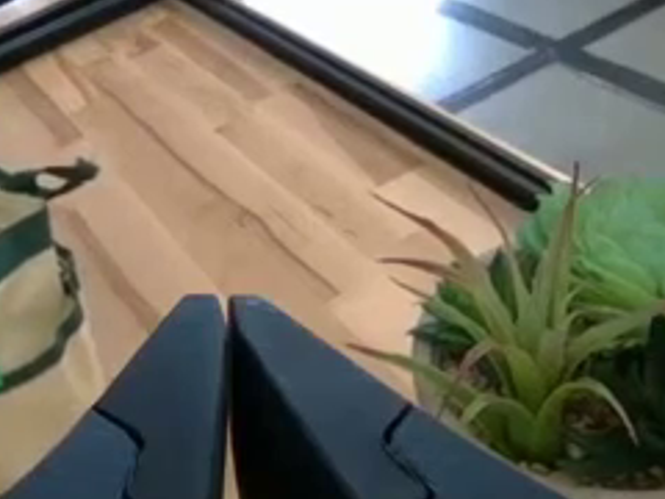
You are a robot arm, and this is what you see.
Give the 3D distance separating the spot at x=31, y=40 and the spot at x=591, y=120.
Approximately 1.426 m
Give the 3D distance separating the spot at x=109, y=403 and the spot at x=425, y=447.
Approximately 0.026 m
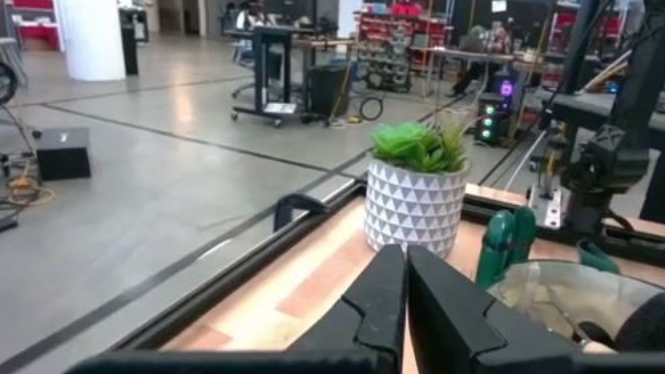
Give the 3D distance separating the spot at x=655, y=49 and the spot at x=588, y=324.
Approximately 0.404 m
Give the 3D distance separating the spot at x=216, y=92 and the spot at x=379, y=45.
Approximately 2.072 m
